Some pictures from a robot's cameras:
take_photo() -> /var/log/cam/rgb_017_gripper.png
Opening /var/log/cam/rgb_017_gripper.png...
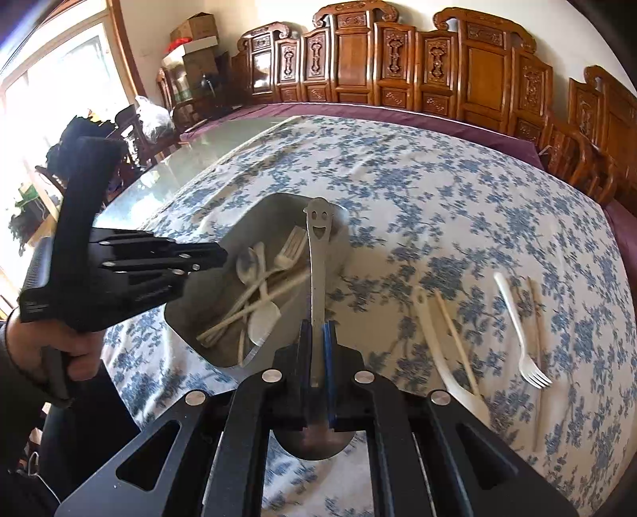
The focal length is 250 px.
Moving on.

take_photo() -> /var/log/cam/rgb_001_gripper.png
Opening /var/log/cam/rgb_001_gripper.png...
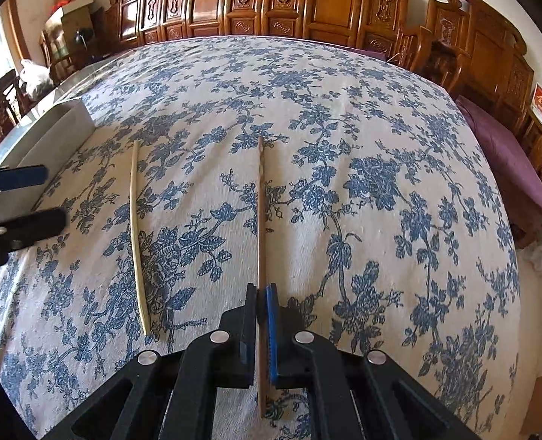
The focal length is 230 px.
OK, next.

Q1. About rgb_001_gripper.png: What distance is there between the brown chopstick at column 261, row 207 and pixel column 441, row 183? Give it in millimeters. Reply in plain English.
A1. About 184 mm, straight-line.

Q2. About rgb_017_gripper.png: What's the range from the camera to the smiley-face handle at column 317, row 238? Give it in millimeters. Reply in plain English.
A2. Estimated at 153 mm.

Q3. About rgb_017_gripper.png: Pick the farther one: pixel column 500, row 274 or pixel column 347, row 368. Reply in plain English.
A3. Pixel column 500, row 274, I'd say.

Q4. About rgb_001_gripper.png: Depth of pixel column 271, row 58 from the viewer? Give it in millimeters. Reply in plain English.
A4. The depth is 357 mm.

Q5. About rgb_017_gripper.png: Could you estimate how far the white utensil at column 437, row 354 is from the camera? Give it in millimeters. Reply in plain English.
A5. Approximately 201 mm.

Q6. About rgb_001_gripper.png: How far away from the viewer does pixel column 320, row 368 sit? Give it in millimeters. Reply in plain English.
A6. Roughly 59 mm.

